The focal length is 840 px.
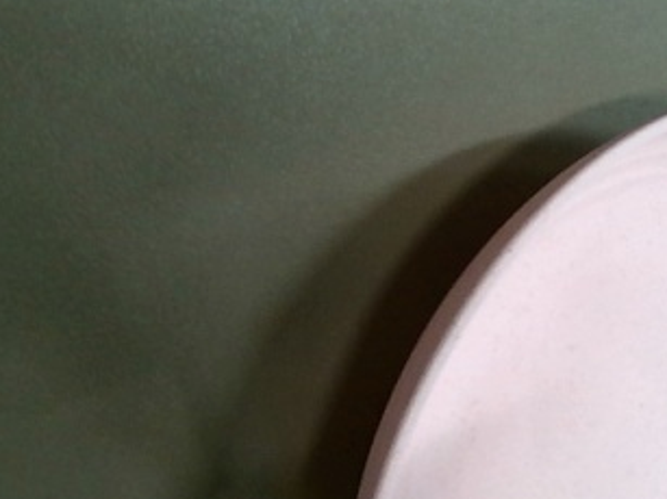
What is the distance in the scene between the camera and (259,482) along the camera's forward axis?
0.172 metres

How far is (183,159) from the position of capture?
154 millimetres

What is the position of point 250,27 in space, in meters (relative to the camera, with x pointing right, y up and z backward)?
(-0.014, 0.039, -0.157)

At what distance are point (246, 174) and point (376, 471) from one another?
0.060 meters

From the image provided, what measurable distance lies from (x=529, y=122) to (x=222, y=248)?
3.11 inches

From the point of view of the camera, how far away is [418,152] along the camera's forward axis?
17.9 centimetres

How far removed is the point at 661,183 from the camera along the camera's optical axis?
0.203 metres

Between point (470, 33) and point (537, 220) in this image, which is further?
point (470, 33)

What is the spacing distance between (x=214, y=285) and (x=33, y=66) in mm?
47

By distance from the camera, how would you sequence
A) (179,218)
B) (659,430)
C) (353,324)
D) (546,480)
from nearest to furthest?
(179,218)
(353,324)
(546,480)
(659,430)

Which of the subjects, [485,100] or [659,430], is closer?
[485,100]

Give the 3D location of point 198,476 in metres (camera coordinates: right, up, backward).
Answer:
(-0.026, -0.045, -0.165)

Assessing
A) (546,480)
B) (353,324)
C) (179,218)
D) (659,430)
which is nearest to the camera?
(179,218)

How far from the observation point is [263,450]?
0.171 metres

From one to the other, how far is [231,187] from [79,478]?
0.195ft

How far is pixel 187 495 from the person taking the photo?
0.164m

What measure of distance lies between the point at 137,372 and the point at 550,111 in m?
0.110

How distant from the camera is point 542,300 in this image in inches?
7.60

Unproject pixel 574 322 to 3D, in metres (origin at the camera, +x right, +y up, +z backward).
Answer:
(0.059, -0.018, -0.201)

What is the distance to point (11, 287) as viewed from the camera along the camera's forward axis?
0.470 feet

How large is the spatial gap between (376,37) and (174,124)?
4.5cm

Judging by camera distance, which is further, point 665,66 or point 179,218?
point 665,66

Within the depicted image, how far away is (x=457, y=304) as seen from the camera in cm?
15.4
